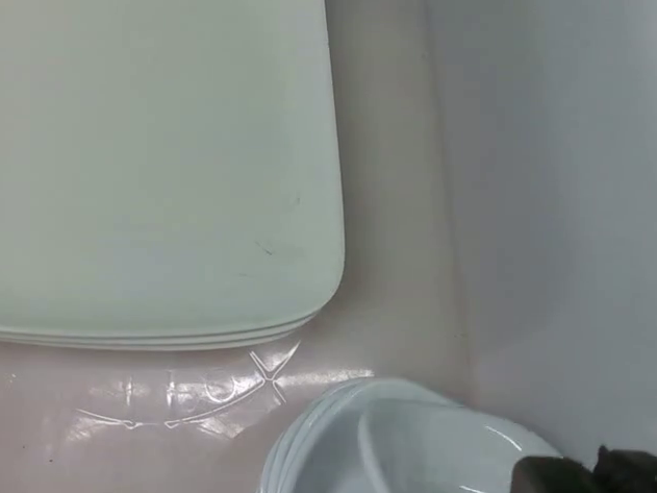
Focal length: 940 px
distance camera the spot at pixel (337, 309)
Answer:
about 45.4 centimeters
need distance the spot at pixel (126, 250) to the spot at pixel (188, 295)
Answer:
about 3.5 centimeters
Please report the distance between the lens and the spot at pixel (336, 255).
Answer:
about 41.8 centimeters
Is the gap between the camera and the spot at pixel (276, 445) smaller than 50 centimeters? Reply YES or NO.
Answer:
YES
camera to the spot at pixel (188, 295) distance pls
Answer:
about 39.7 centimeters
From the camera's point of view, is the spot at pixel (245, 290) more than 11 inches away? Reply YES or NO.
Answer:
YES
